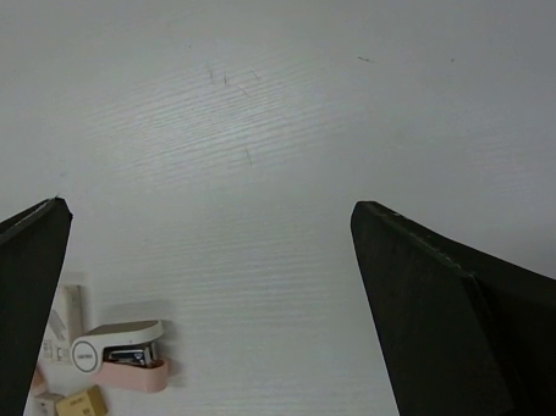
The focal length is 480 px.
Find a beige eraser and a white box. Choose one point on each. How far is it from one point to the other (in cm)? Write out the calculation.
Beige eraser: pixel (80, 410), depth: about 33.7 cm
White box: pixel (62, 327), depth: about 34.3 cm
Difference in the image plane: about 5.8 cm
Depth difference = 34.3 - 33.7 = 0.6 cm
Distance = sqrt(difference in the image plane^2 + depth difference^2) = sqrt(5.8^2 + 0.6^2) = 5.8 cm
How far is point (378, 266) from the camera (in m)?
0.125
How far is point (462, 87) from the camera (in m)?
0.259
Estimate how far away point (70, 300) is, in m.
0.346
